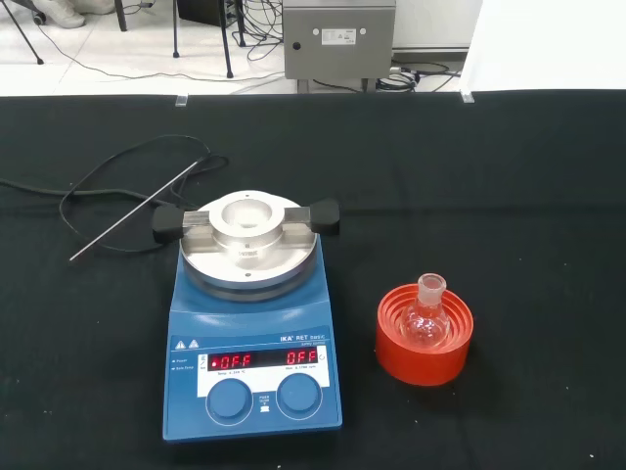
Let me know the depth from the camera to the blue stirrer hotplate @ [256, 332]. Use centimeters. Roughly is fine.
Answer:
57 centimeters.
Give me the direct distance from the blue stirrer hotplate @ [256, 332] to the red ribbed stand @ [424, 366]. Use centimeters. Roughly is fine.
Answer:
16 centimeters.
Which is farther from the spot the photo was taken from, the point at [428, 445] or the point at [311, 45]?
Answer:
The point at [311, 45].
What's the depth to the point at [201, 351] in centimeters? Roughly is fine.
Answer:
56 centimeters.
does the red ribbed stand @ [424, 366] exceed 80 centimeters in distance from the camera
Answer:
No.
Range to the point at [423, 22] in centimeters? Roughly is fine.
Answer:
263 centimeters.
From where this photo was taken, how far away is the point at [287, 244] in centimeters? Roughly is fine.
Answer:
61 centimeters.
